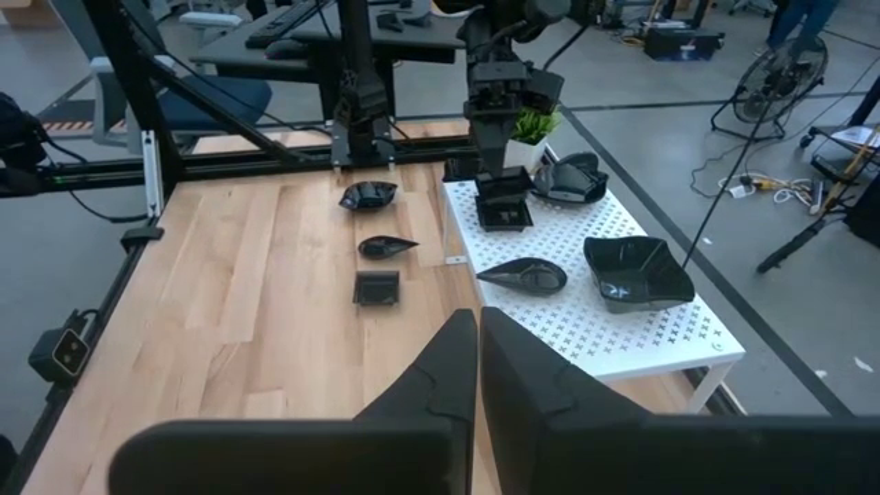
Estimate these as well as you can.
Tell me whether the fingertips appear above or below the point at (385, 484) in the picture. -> above
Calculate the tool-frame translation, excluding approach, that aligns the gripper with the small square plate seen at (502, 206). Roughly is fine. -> right 7 centimeters; down 9 centimeters
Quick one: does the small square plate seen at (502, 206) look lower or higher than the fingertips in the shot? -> higher
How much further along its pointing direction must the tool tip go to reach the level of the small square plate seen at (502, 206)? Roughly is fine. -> 44 centimeters
